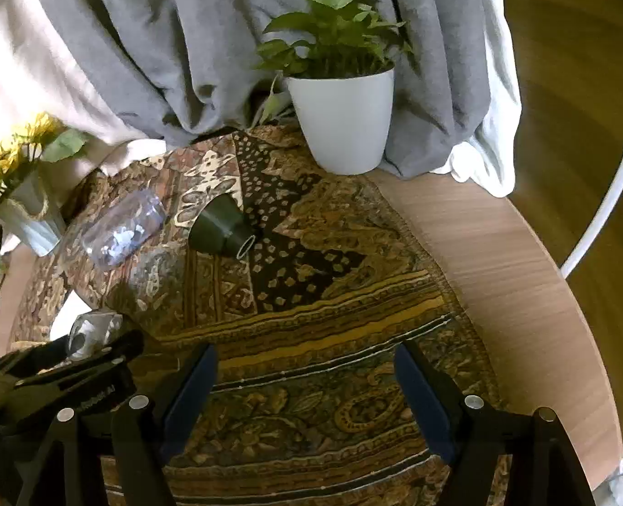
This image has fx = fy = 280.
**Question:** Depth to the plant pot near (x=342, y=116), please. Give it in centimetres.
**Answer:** It's 30.9 cm away.

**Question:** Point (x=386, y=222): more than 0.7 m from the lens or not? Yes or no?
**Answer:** no

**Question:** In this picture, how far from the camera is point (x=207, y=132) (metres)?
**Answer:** That's 0.473 m.

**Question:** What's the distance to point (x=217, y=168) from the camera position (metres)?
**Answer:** Roughly 0.459 m.

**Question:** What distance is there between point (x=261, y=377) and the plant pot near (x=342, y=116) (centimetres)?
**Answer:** About 29.5 cm apart.

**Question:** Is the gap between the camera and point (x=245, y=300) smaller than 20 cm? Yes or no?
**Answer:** no

